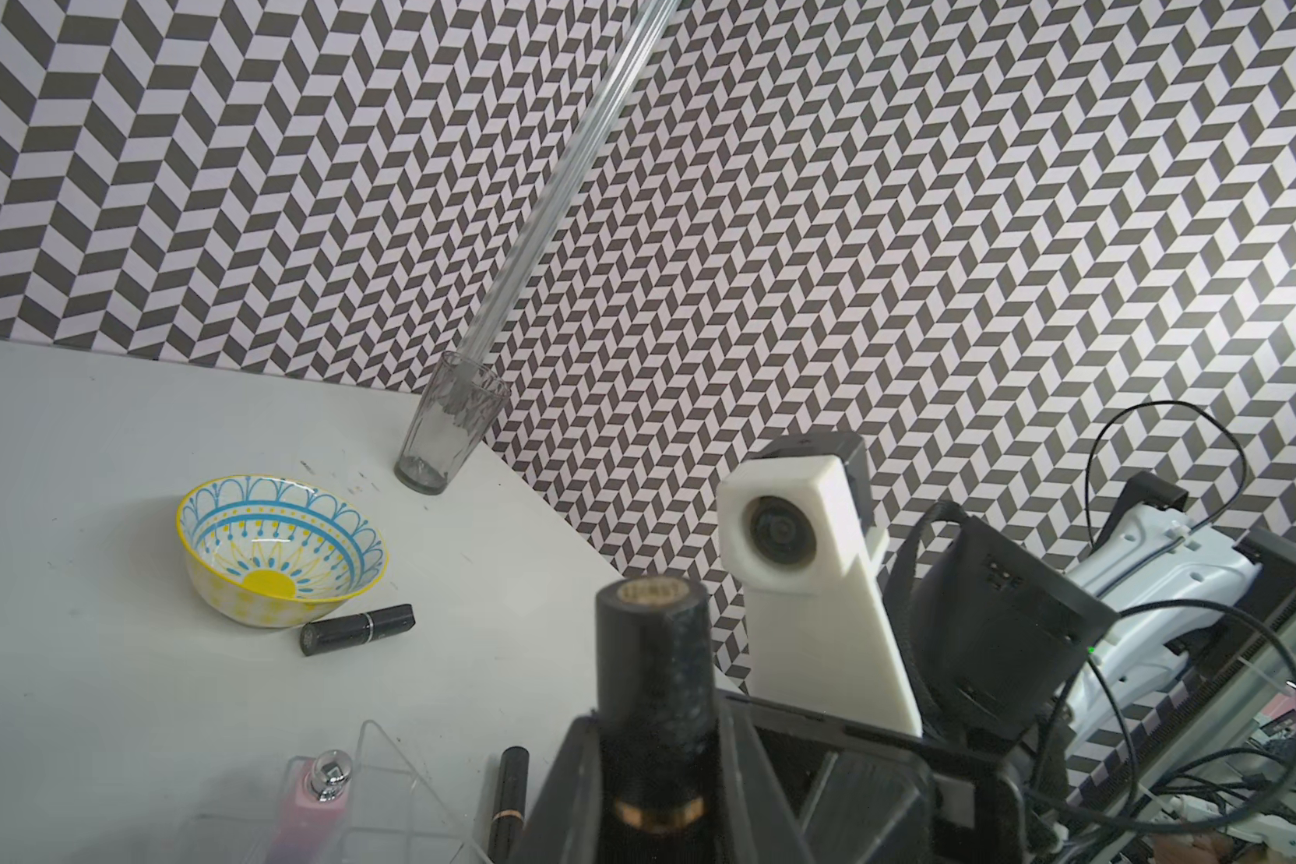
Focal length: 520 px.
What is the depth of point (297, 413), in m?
0.573
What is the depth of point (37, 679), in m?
0.256
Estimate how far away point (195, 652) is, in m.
0.309
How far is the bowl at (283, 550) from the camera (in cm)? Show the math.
Physical size ≈ 11.0 cm
Edges: (264, 475), (303, 622)
Size in the image = sqrt((303 - 264)^2 + (622 - 475)^2) = 152 px
Depth = focal length * physical size / size in the image = 520 * 11.0 / 152 = 37.6 cm
